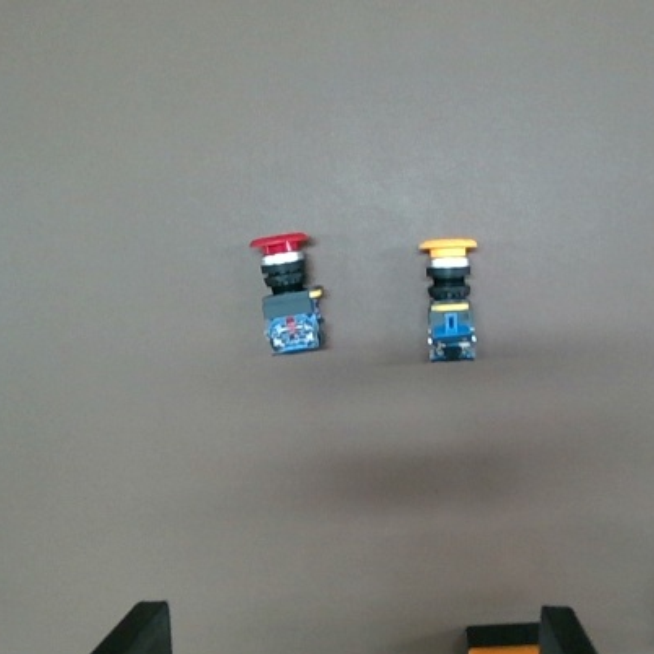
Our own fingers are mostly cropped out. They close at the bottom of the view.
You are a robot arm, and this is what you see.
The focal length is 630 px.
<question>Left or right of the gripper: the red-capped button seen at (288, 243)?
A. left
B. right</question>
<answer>A</answer>
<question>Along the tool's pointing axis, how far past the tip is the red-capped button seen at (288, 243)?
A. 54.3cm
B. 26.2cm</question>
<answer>B</answer>
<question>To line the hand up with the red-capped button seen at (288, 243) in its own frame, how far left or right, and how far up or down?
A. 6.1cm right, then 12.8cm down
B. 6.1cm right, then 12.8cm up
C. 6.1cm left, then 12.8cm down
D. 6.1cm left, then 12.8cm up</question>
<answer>D</answer>
